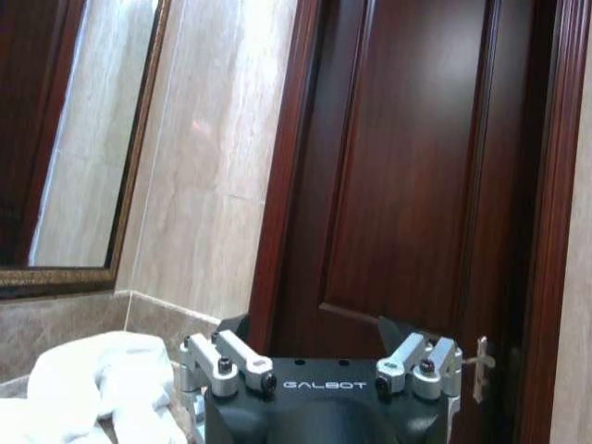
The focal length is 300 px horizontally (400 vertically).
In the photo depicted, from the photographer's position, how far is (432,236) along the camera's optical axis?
37.25 inches

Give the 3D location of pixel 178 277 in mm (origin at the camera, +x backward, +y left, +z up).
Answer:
(-927, 377, -123)

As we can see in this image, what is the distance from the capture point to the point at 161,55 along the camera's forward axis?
101.6 centimetres

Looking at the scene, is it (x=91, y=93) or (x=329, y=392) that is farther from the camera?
(x=91, y=93)

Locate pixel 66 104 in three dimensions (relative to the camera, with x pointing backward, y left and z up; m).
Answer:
(-1.026, 0.802, 0.305)

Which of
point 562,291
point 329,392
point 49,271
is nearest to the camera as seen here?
point 329,392

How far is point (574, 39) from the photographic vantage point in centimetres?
82.3

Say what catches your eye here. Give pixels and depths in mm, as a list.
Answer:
- towel (88, 385): 554 mm

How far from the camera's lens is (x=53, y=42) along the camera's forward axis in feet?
3.419

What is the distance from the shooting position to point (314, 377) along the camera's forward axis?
12.8cm

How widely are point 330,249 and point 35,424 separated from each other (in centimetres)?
74.8

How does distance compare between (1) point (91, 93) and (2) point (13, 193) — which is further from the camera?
(1) point (91, 93)

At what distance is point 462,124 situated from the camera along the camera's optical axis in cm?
96.2

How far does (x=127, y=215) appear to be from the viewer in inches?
33.64

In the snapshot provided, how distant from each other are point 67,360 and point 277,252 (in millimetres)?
512

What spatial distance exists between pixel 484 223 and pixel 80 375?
3.488 feet

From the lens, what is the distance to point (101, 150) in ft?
3.283

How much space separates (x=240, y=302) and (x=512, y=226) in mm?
839
